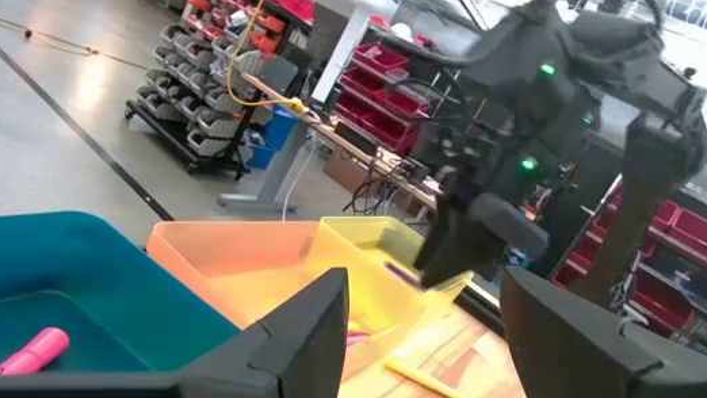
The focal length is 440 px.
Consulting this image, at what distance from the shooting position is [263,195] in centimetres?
314.5

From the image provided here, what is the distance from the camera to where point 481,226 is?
349 millimetres

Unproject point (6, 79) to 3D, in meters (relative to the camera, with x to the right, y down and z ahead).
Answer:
(-2.231, -0.769, 3.018)

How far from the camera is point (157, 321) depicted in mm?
332

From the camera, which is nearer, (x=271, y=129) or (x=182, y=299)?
(x=182, y=299)

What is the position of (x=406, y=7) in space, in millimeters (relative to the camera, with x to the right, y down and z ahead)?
(678, -2397, 5520)

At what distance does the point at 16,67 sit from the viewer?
3280mm

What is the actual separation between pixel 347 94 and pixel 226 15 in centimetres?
259.3

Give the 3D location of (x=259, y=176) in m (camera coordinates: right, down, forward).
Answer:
(-0.756, -0.178, 3.643)

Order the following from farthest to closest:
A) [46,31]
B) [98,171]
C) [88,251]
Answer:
[46,31] > [98,171] > [88,251]

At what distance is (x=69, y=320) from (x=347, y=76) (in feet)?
17.644

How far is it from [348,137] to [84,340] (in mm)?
2166

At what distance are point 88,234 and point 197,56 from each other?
302.8 centimetres

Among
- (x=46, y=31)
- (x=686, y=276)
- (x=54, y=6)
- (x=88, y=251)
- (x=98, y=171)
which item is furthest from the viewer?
(x=54, y=6)

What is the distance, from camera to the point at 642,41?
0.335 meters

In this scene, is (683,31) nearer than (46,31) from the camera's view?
Yes

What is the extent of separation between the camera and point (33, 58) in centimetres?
355.5

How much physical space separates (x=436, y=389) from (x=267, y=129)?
3198 mm

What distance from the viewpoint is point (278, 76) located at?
9.155 ft

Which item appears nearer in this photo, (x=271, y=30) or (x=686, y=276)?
(x=271, y=30)

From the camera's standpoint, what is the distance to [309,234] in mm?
581

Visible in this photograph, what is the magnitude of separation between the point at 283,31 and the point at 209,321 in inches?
113.79

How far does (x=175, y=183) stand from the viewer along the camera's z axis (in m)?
2.847
